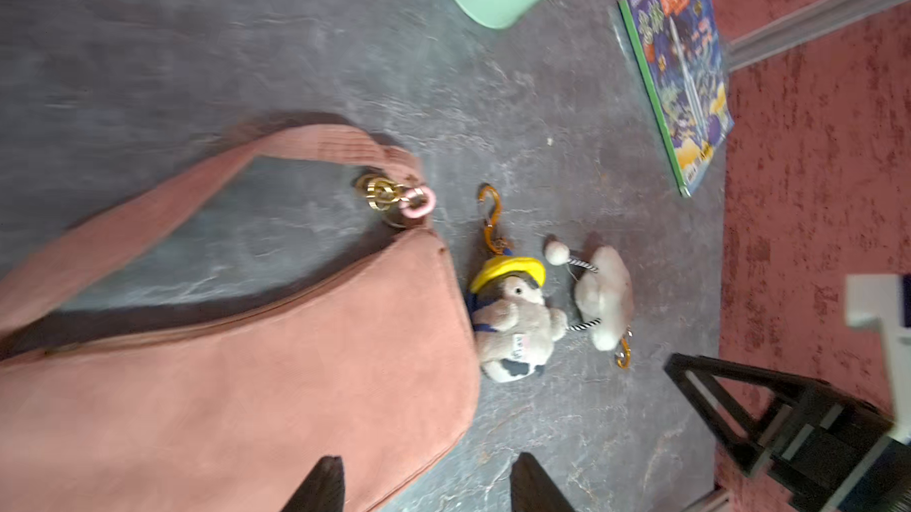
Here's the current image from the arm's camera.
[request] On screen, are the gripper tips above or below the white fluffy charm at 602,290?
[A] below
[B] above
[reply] A
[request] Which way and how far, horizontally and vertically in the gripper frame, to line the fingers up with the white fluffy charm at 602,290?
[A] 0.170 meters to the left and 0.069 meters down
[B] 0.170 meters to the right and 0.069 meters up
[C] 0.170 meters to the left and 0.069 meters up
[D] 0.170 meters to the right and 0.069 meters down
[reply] D
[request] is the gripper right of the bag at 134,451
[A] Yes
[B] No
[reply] A
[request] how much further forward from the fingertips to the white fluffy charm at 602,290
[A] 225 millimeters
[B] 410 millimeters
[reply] A
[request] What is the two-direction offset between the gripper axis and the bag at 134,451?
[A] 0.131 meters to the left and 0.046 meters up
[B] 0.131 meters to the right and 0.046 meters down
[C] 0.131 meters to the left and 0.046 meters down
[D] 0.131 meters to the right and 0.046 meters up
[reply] C
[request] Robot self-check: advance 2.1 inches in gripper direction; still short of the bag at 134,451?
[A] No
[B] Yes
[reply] A
